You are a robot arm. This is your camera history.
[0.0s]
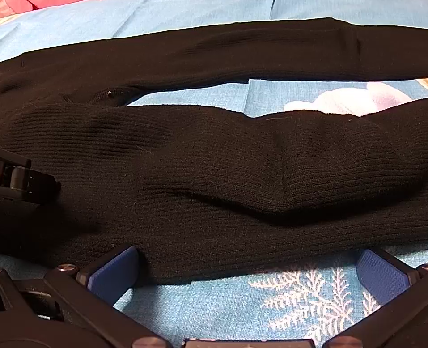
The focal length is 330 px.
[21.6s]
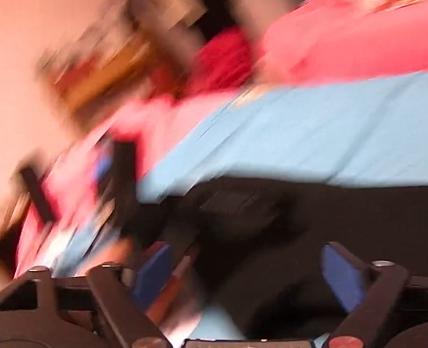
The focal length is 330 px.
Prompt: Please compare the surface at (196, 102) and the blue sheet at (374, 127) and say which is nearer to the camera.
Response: Depth-wise, of the surface at (196, 102) and the blue sheet at (374, 127), the nearer is the blue sheet at (374, 127).

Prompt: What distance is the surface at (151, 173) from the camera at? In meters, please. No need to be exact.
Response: Relative to the camera, the surface at (151, 173) sits at a depth of 0.68 meters.

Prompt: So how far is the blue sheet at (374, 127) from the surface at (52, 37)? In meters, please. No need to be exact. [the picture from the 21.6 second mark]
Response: The distance of the blue sheet at (374, 127) from the surface at (52, 37) is about 2.24 meters.

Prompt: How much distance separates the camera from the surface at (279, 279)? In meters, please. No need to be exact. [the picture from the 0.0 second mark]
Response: The surface at (279, 279) sits 0.14 meters from the camera.

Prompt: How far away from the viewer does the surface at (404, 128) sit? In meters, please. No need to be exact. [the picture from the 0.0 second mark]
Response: The surface at (404, 128) lies at roughly 0.16 meters from the camera.

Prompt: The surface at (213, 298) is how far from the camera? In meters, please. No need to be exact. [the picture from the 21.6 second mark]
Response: By my estimate, the surface at (213, 298) is 0.27 meters from the camera.

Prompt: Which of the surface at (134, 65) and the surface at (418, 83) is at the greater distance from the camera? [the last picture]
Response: In terms of distance to the camera, between the surface at (134, 65) and the surface at (418, 83) the larger belongs to the surface at (134, 65).

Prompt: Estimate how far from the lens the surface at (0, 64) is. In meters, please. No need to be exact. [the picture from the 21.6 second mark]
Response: The depth of the surface at (0, 64) is 1.85 meters.

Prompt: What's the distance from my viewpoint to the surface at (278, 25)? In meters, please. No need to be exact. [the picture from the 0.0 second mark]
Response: The camera depth at the surface at (278, 25) is 0.34 meters.

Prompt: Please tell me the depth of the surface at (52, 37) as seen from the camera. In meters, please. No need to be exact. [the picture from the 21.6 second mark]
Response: The estimated depth of the surface at (52, 37) from the camera is 1.96 meters.

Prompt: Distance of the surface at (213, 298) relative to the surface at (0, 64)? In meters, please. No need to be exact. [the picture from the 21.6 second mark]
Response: The distance separating the surface at (0, 64) and the surface at (213, 298) is roughly 2.31 meters.

